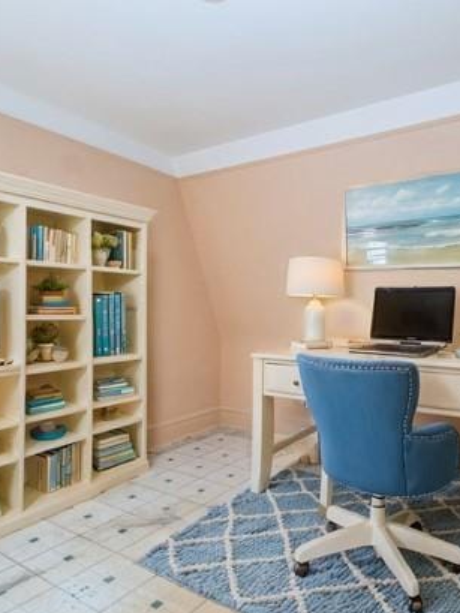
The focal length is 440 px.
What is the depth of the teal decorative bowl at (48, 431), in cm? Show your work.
Edge pixels: (29, 434), (67, 429)
Physical size ≈ 21.2 cm
Size in pixels = √((67 − 29)² + (434 − 429)²) = 38 px
Depth = focal length × physical size ÷ size in pixels = 440 × 21.2 ÷ 38 = 245.5 cm
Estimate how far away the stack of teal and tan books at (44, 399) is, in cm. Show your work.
Edge pixels: (25, 408), (66, 400)
Physical size ≈ 23.0 cm
Size in pixels = √((66 − 25)² + (408 − 400)²) = 42 px
Depth = focal length × physical size ÷ size in pixels = 440 × 23.0 ÷ 42 = 241.0 cm
